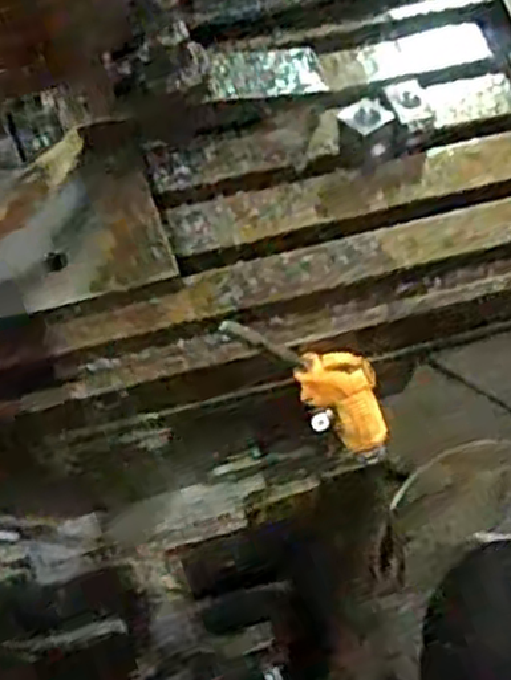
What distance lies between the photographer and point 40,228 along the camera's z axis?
533mm

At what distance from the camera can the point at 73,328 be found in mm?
532

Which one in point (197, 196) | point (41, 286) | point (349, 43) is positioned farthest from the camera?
point (349, 43)

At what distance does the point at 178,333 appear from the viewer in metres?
0.540

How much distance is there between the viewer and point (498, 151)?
2.016 ft

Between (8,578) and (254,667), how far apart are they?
0.608 feet

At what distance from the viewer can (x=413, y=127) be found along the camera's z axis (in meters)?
0.596

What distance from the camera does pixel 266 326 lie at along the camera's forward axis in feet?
1.844

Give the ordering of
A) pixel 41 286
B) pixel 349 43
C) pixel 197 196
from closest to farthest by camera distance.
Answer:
pixel 41 286 → pixel 197 196 → pixel 349 43

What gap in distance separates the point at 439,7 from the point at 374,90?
117mm

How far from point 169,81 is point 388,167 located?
0.469 ft

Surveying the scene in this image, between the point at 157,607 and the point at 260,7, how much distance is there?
42.6 centimetres

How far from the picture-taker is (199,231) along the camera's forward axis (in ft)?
1.878

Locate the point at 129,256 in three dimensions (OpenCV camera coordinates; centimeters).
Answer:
(-7.1, -4.6, 53.3)

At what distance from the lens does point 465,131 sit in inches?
23.76

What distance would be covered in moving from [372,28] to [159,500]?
361mm

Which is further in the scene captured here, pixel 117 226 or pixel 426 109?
pixel 426 109

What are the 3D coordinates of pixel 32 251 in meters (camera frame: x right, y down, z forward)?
(-0.124, -0.049, 0.530)

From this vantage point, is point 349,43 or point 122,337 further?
point 349,43

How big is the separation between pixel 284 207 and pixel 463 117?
131 mm

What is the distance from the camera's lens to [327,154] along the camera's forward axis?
1.989 ft

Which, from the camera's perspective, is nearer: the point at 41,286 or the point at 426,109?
the point at 41,286

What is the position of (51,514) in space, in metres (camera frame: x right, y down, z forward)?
(-0.142, 0.122, 0.651)
